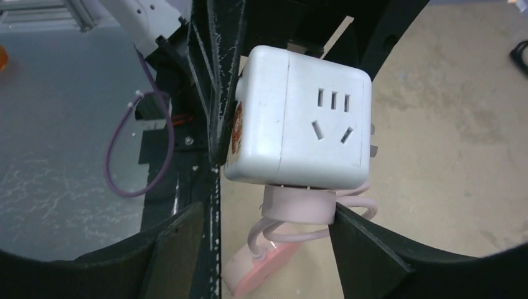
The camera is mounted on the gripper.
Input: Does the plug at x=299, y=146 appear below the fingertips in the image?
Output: No
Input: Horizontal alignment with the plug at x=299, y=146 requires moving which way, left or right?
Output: Right
